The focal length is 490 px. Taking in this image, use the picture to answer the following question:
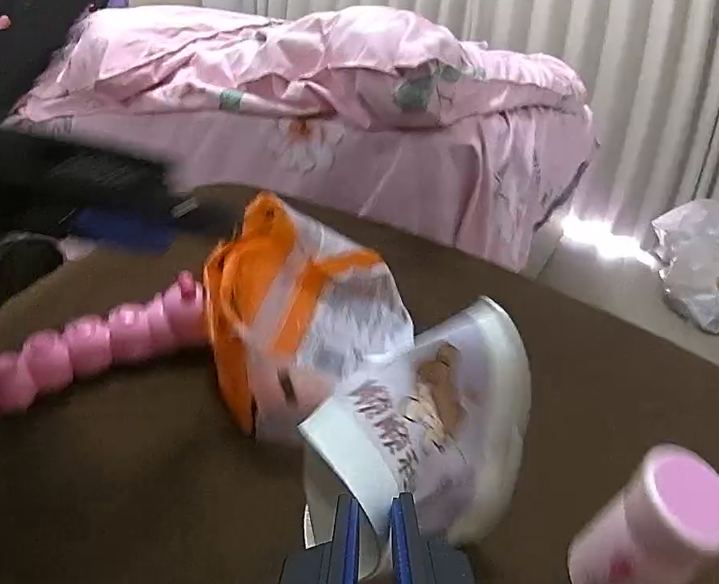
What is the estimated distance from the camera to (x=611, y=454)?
25.3cm

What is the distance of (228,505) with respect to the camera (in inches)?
7.39

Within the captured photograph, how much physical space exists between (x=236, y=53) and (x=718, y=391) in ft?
2.228

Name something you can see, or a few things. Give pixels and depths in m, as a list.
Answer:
- pink-capped bottle (651, 538): 0.142 m
- crumpled plastic bag (695, 268): 1.412 m
- plastic cup (452, 411): 0.145 m

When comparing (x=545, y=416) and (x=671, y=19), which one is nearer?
(x=545, y=416)

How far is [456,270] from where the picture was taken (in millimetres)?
411

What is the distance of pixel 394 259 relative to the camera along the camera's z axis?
1.335 feet

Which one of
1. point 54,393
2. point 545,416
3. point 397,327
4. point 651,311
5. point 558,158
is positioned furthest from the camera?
point 651,311

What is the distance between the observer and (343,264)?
1.024 ft

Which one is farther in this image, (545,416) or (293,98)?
(293,98)

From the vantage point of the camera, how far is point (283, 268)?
0.298m

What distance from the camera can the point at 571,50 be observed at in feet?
6.009

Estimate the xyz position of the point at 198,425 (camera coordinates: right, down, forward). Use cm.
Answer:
(-7.8, 6.2, 22.3)

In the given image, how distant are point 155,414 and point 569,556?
0.210 meters

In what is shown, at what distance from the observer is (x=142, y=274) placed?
326mm

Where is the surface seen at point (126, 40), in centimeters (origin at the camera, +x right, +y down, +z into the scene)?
(-33.8, -39.0, 60.6)

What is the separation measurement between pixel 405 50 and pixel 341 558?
1.375 ft

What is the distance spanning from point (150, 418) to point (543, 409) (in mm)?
222
